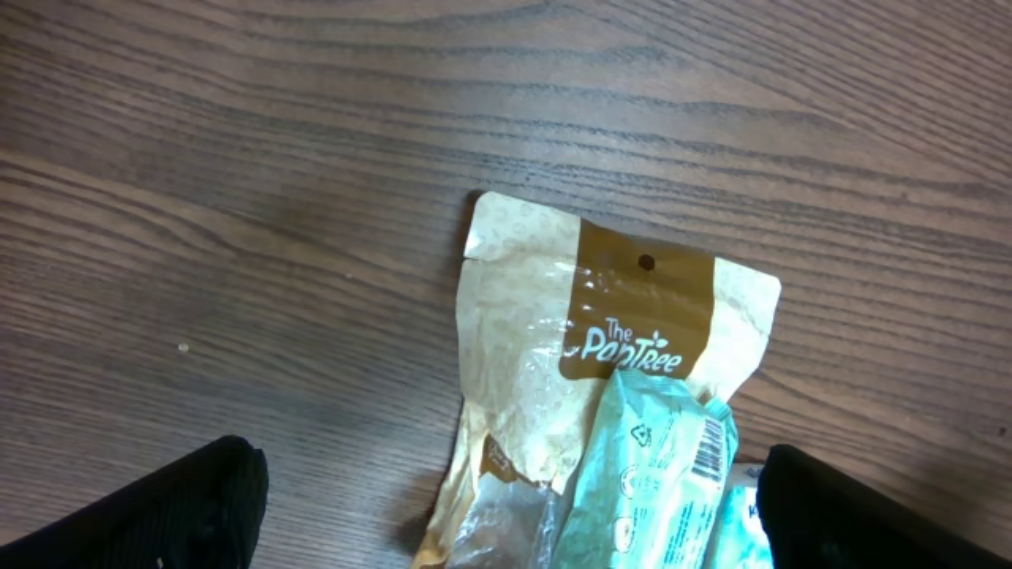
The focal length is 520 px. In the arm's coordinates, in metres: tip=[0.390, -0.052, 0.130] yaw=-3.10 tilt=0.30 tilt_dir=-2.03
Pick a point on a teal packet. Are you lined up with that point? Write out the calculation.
Teal packet: at (661, 448)
Going straight down, the gripper lands at: (465, 321)
Offset right in the image ≈ 0.075 m
Offset up in the image ≈ -0.049 m
Image right, in the arm's axes = (cos(yaw), sin(yaw)) = (cos(-3.10), sin(-3.10)) = (-0.999, -0.042)
Image up, in the arm's axes = (-sin(yaw), cos(yaw)) = (0.042, -0.999)
Move = offset right * image right + offset up * image up = 0.075 * (-0.999, -0.042) + (-0.049) * (0.042, -0.999) = (-0.077, 0.046) m
Target = tip + move = (0.390, -0.052) + (-0.077, 0.046) = (0.313, -0.006) m
Distance to move = sqrt((-0.077)^2 + 0.046^2) = 0.090 m
Lined up (within 0.02 m)? 0.090 >= 0.02, so no
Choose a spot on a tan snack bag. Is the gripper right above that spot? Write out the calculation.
Tan snack bag: at (589, 301)
Going straight down, the gripper lands at: (465, 321)
Offset right in the image ≈ 0.047 m
Offset up in the image ≈ 0.007 m
Image right, in the arm's axes = (cos(yaw), sin(yaw)) = (cos(-3.10), sin(-3.10)) = (-0.999, -0.042)
Image up, in the arm's axes = (-sin(yaw), cos(yaw)) = (0.042, -0.999)
Move = offset right * image right + offset up * image up = 0.047 * (-0.999, -0.042) + 0.007 * (0.042, -0.999) = (-0.047, -0.009) m
Target = tip + move = (0.390, -0.052) + (-0.047, -0.009) = (0.343, -0.061) m
Distance to move = sqrt((-0.047)^2 + (-0.009)^2) = 0.048 m
Lined up (within 0.02 m)? 0.048 >= 0.02, so no
